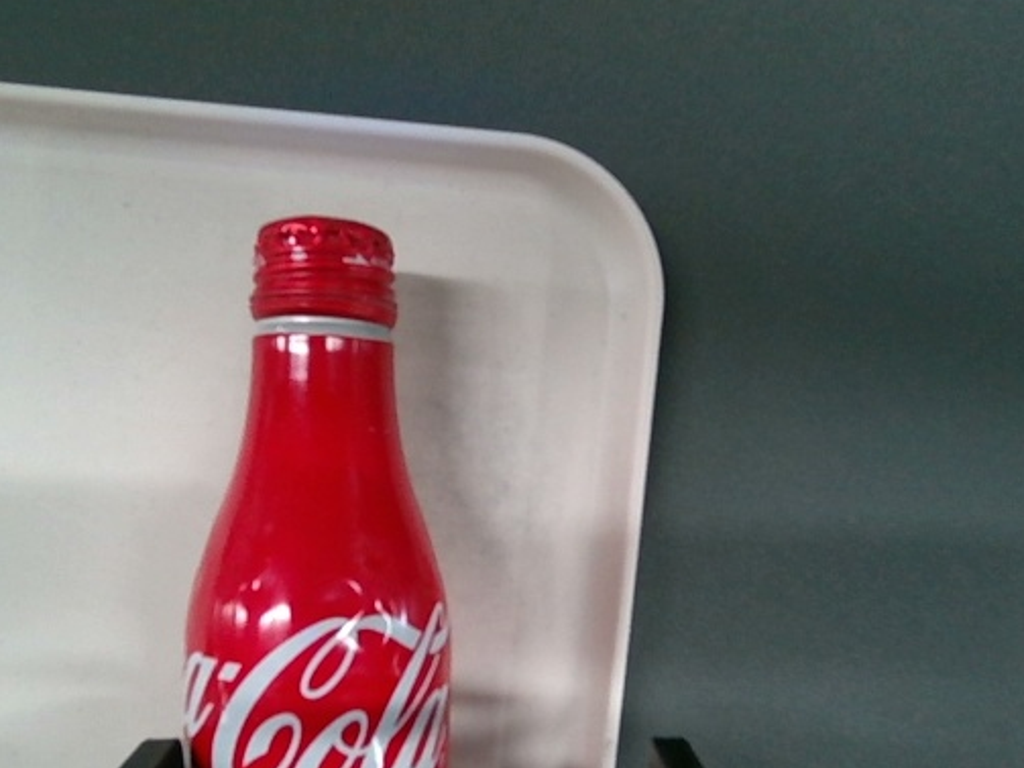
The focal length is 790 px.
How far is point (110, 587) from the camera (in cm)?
18.6
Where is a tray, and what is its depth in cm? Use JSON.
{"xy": [25, 257], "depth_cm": 18.3}
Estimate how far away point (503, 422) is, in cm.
18.9
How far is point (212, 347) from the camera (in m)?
0.186
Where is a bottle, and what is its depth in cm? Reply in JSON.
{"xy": [318, 620], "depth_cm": 13.0}
